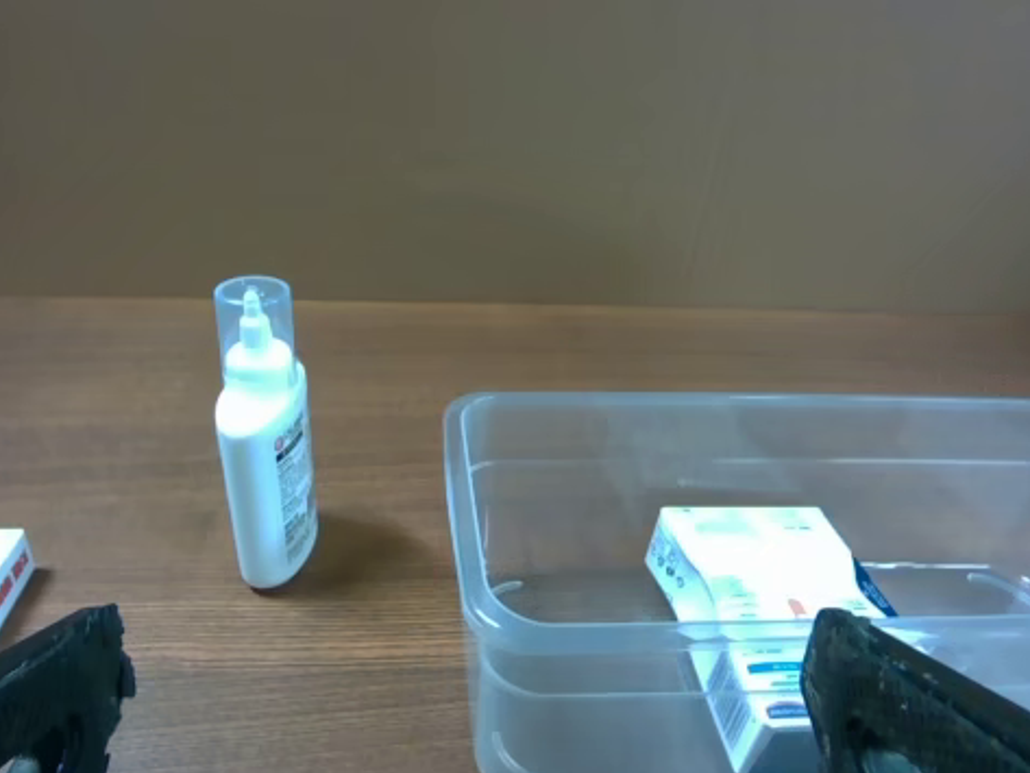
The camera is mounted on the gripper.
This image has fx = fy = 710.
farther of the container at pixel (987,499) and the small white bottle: The container.
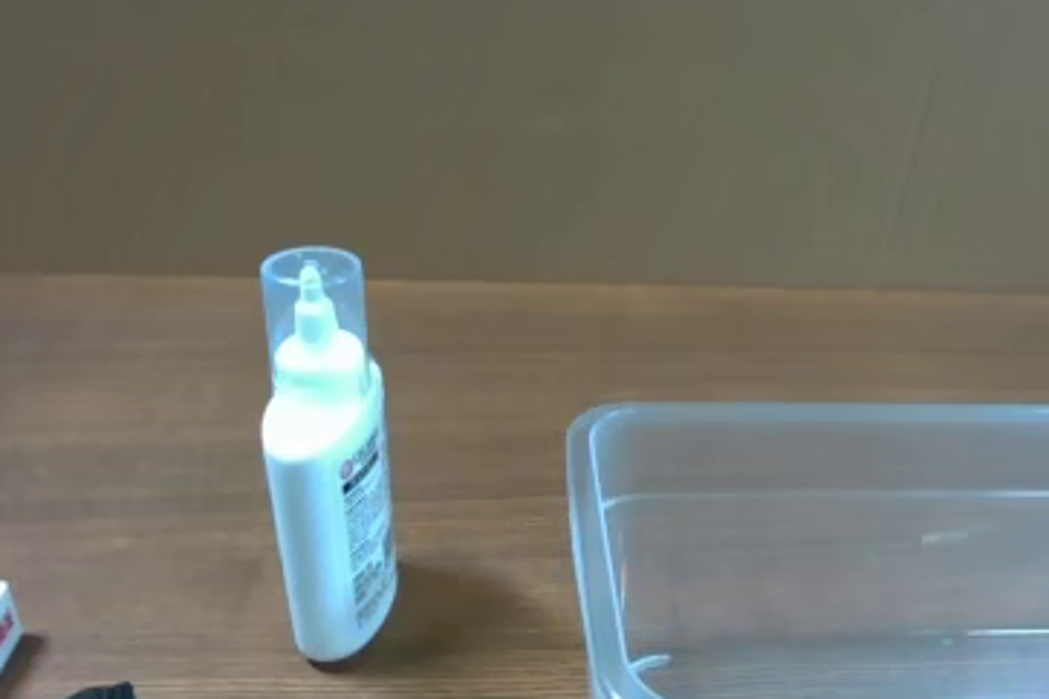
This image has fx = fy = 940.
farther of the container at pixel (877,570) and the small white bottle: The container.
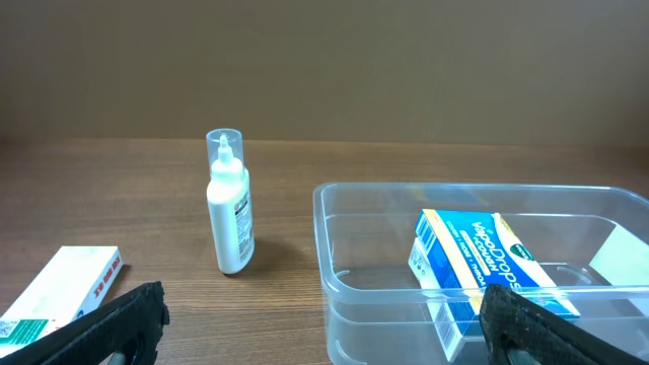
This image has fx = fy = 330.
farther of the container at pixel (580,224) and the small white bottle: The container.
